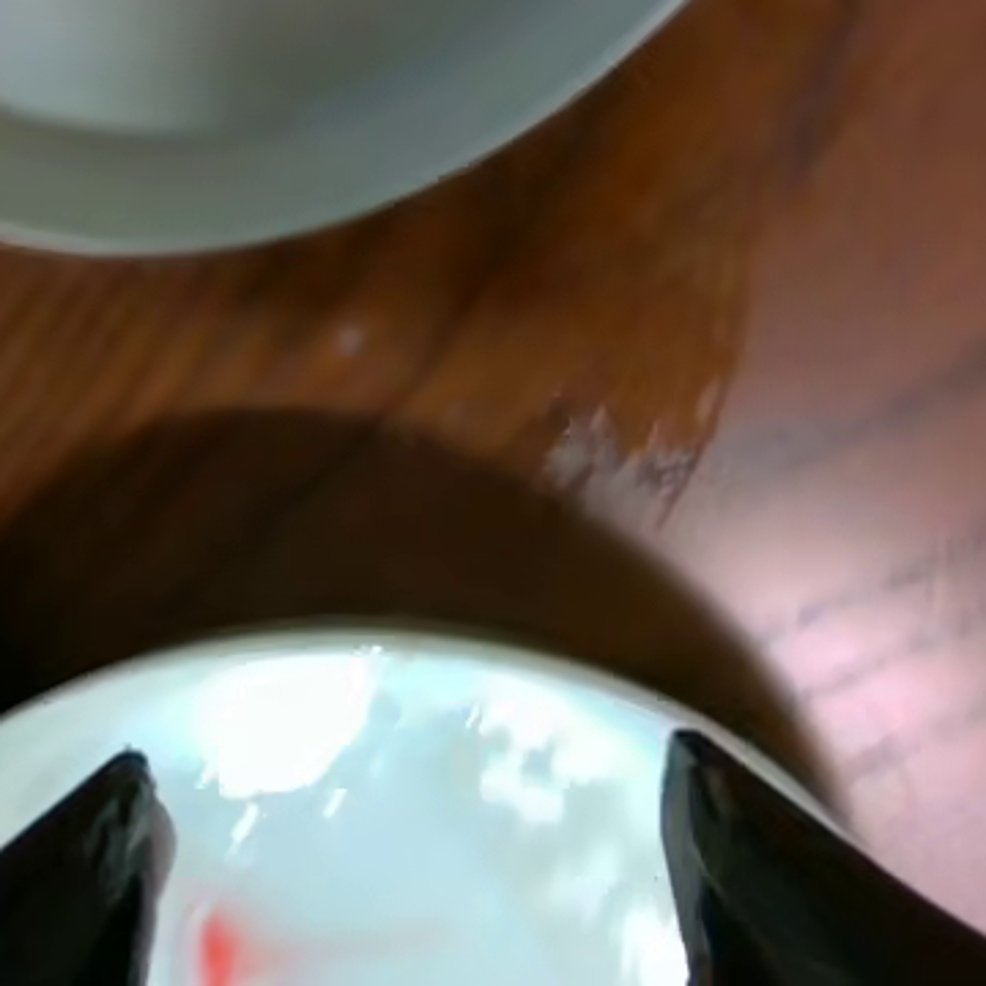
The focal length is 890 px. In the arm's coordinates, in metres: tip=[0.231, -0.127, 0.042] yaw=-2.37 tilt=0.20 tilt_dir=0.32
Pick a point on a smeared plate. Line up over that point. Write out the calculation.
Smeared plate: at (395, 781)
Spot straight below the gripper: (448, 591)
Error right in the picture ≈ -0.007 m
Error up in the picture ≈ -0.030 m
Picture right, in the arm's axes = (cos(yaw), sin(yaw)) = (cos(-2.37), sin(-2.37)) = (-0.717, -0.697)
Picture up, in the arm's axes = (-sin(yaw), cos(yaw)) = (0.697, -0.717)
Move = error right * picture right + error up * picture up = -0.007 * (-0.717, -0.697) + (-0.030) * (0.697, -0.717) = (-0.016, 0.026) m
New position = tip + move = (0.231, -0.127) + (-0.016, 0.026) = (0.215, -0.101) m
Length of the move = sqrt((-0.016)^2 + 0.026^2) = 0.031 m
Lined up before moving (within 0.02 m)? 0.031 >= 0.02, so no
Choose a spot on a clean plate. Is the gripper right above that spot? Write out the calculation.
Clean plate: at (149, 80)
Spot straight below the gripper: (448, 591)
Error right in the picture ≈ -0.044 m
Error up in the picture ≈ 0.076 m
Picture right, in the arm's axes = (cos(yaw), sin(yaw)) = (cos(-2.37), sin(-2.37)) = (-0.717, -0.697)
Picture up, in the arm's axes = (-sin(yaw), cos(yaw)) = (0.697, -0.717)
Move = error right * picture right + error up * picture up = -0.044 * (-0.717, -0.697) + 0.076 * (0.697, -0.717) = (0.085, -0.024) m
New position = tip + move = (0.231, -0.127) + (0.085, -0.024) = (0.316, -0.151) m
Length of the move = sqrt(0.085^2 + (-0.024)^2) = 0.088 m
Lined up (within 0.02 m)? 0.088 >= 0.02, so no
